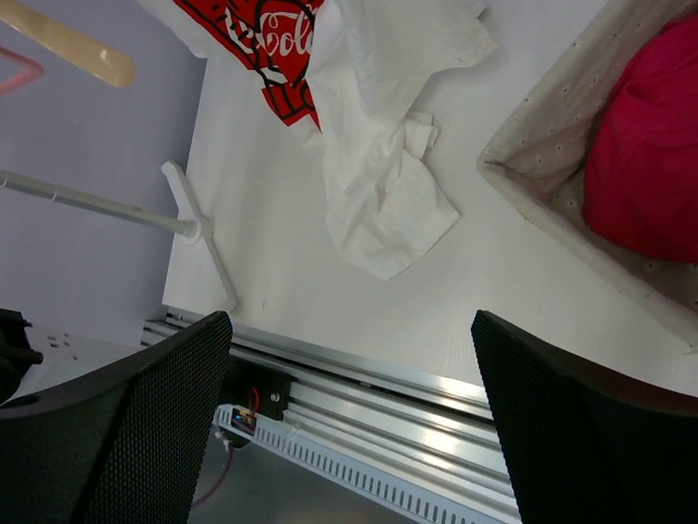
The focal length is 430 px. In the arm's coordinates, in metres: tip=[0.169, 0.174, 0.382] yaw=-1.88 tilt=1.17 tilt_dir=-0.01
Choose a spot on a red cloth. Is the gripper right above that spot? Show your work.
Red cloth: at (640, 179)
Where the gripper would land: (553, 341)
Offset right in the image ~ 0.095 m
Offset up in the image ~ 0.132 m
Image right, in the arm's axes = (cos(yaw), sin(yaw)) = (cos(-1.88), sin(-1.88)) = (-0.304, -0.953)
Image up, in the arm's axes = (-sin(yaw), cos(yaw)) = (0.953, -0.304)
Move = offset right * image right + offset up * image up = 0.095 * (-0.304, -0.953) + 0.132 * (0.953, -0.304) = (0.097, -0.131) m
Goal = tip + move = (0.169, 0.174) + (0.097, -0.131) = (0.266, 0.043) m
Length of the move = sqrt(0.097**2 + (-0.131)**2) = 0.163 m
Lined up (within 0.02 m)? 0.163 >= 0.02, so no
